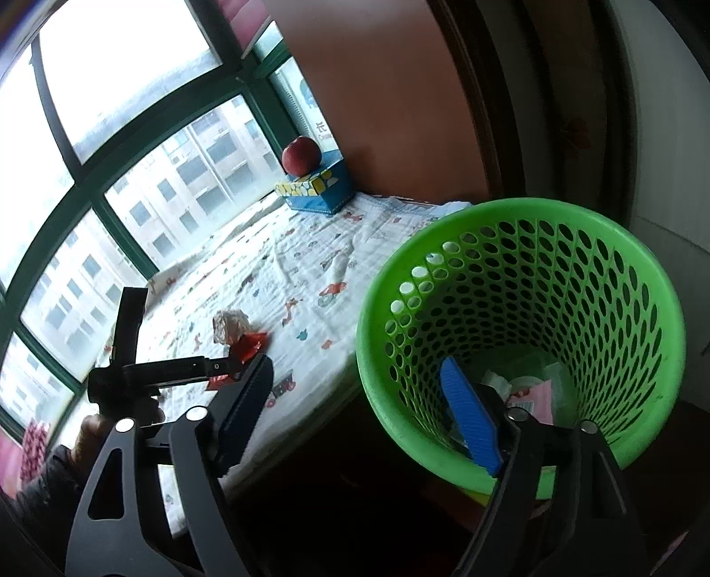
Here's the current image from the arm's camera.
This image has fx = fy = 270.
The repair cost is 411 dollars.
What's the distance between the bin seen at column 524, row 337 and the point at column 299, row 272? Use centimetres. 36.2 centimeters.
Tell me the distance from the viewpoint to the bin seen at column 524, row 337. Use centimetres. 34.4 centimeters.
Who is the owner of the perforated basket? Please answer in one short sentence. The photo does not show who owns the basket, so I cannot tell.
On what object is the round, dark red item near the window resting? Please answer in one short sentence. The round, dark red item is resting on a blue box.
Give the depth of the point at column 228, row 390 relative to the camera. Use centimetres. 8.6 centimeters.
Is the point at column 186, row 108 nearer to the camera than the point at column 491, row 457, or the other way round? The point at column 491, row 457.
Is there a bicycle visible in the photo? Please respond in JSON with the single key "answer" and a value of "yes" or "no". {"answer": "no"}
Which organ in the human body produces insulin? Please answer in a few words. The pancreas
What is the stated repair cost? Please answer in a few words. 411 dollars
